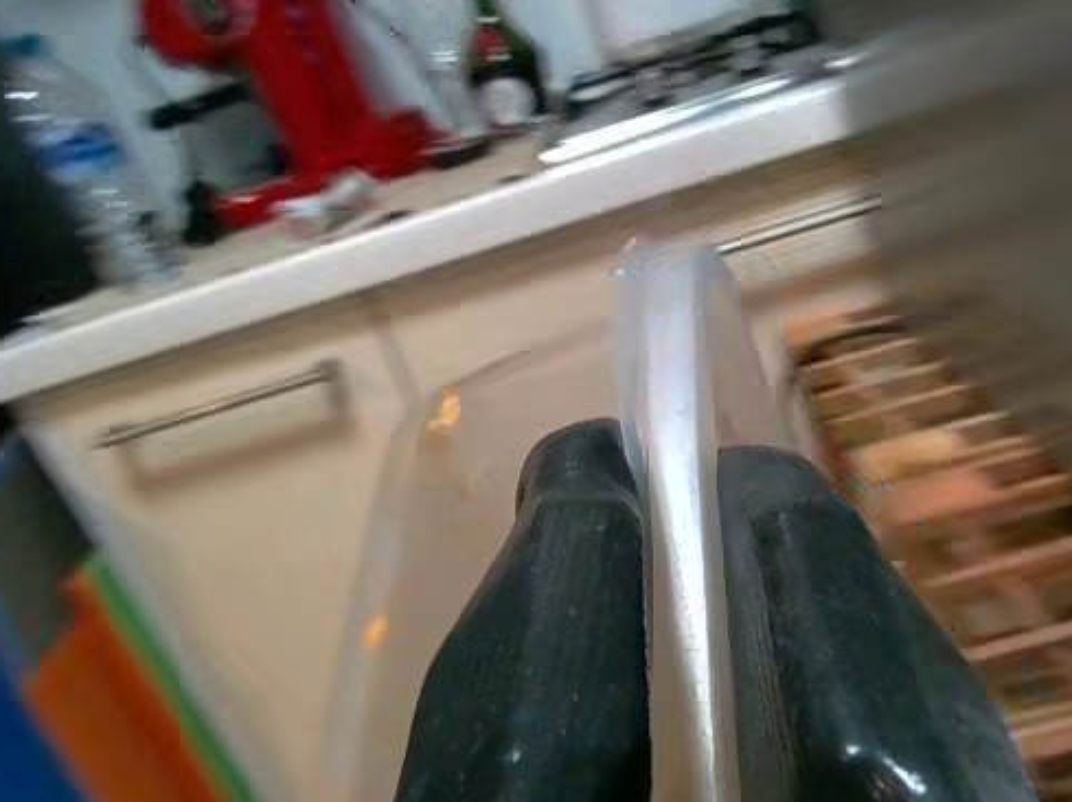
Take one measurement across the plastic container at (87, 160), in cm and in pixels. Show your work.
Physical size ≈ 5.5 cm
Endpoints: (54, 179), (118, 144)
Size in the image = √((118 - 54)² + (179 - 144)²) = 73 px
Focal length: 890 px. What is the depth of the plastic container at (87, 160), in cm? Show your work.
Depth = focal length · physical size / size in the image = 890 · 5.5 / 73 = 67.1 cm
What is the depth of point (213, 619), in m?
0.75
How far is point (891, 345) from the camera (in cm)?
57.6
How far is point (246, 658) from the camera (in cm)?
76.3
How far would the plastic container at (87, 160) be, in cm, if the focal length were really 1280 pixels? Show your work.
Depth = focal length · physical size / size in the image = 1280 · 5.5 / 73 = 96.4 cm
